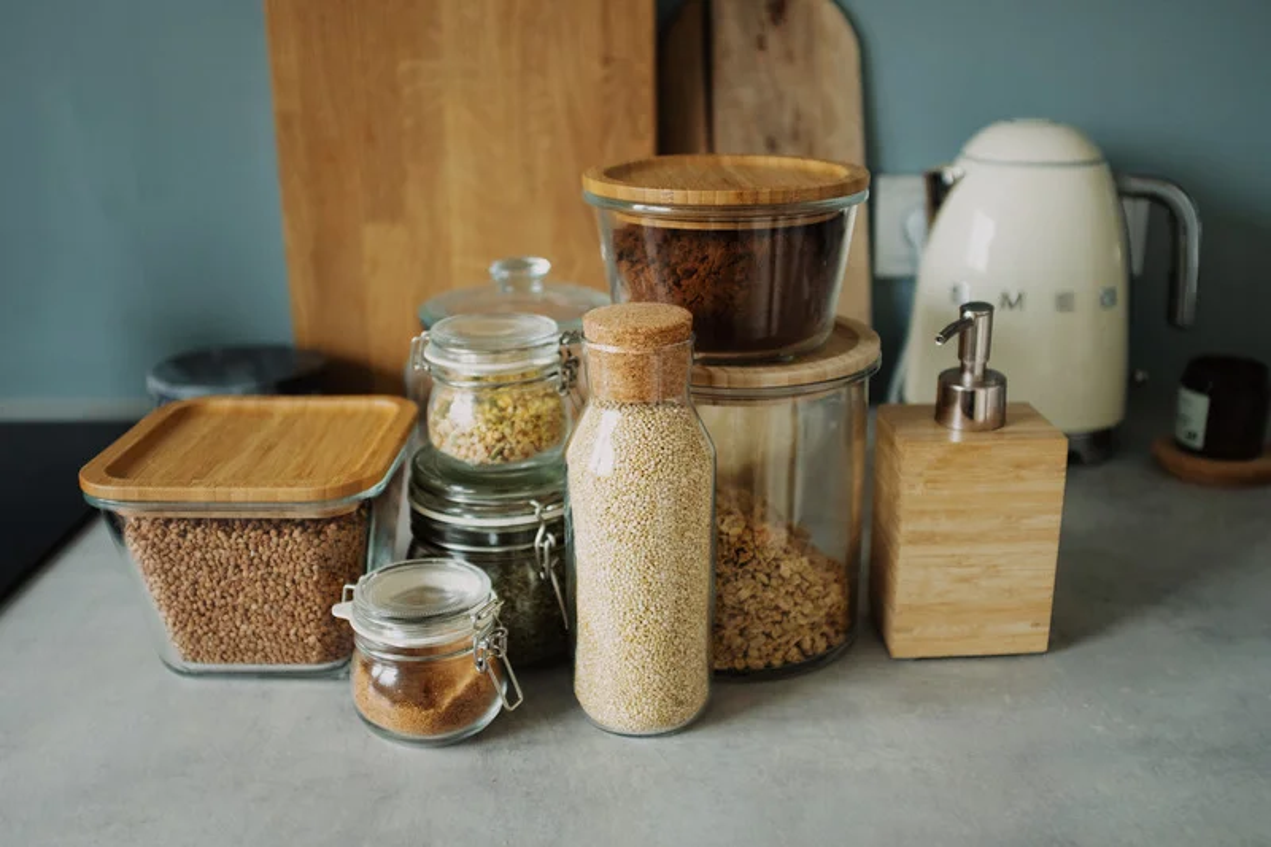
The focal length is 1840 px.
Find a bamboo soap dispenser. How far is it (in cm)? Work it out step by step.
Position in the image: (965, 512)
Endpoints: (958, 655), (977, 302)
Span in pixels = √((977 − 958)² + (655 − 302)²) = 354 px
True span ≈ 18.9 cm
Distance from the camera = focal length × true span ÷ span in pixels = 1840 × 18.9 ÷ 354 = 98.2 cm
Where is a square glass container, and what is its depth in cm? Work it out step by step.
Position in the image: (254, 522)
Endpoints: (146, 595), (413, 417)
Span in pixels = √((413 − 146)² + (595 − 417)²) = 321 px
True span ≈ 16.8 cm
Distance from the camera = focal length × true span ÷ span in pixels = 1840 × 16.8 ÷ 321 = 96.3 cm
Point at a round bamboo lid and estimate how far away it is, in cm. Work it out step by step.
Position in the image: (726, 181)
Endpoints: (583, 181), (866, 178)
Span in pixels = √((866 − 583)² + (181 − 178)²) = 283 px
True span ≈ 15.1 cm
Distance from the camera = focal length × true span ÷ span in pixels = 1840 × 15.1 ÷ 283 = 98.2 cm
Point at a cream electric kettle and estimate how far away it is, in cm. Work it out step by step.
Position in the image: (1044, 274)
Endpoints: (1019, 121), (1079, 458)
Span in pixels = √((1079 − 1019)² + (458 − 121)²) = 342 px
True span ≈ 22.5 cm
Distance from the camera = focal length × true span ÷ span in pixels = 1840 × 22.5 ÷ 342 = 121.1 cm
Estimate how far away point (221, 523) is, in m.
0.94
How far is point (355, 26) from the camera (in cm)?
124.1
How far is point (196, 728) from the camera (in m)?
0.95
